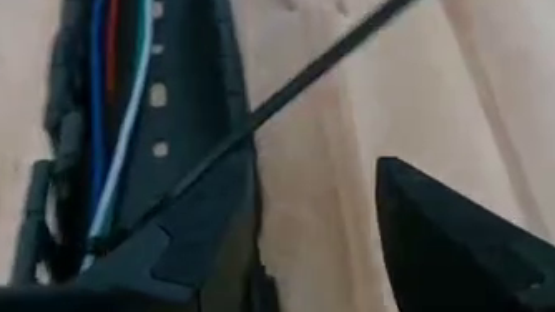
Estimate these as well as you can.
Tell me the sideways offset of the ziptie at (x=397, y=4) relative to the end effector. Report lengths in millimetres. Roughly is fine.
Right by 45 millimeters.

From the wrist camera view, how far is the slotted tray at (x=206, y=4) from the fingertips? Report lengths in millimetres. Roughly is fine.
125 millimeters.

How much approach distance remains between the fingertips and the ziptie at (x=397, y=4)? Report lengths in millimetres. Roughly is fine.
135 millimeters.

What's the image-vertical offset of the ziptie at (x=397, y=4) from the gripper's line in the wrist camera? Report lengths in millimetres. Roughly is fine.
Up by 12 millimeters.

